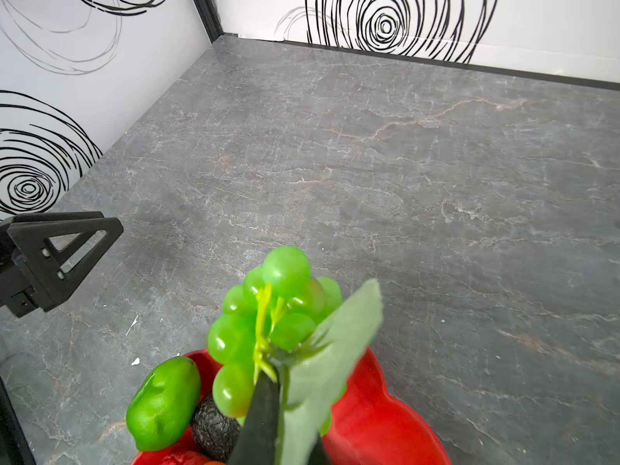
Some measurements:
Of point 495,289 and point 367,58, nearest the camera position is point 495,289.
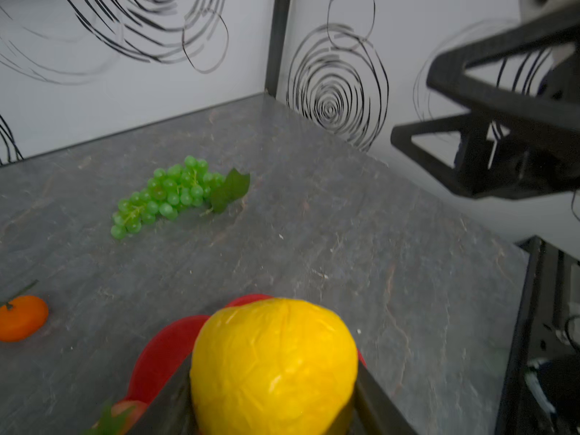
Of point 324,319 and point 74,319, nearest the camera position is point 324,319.
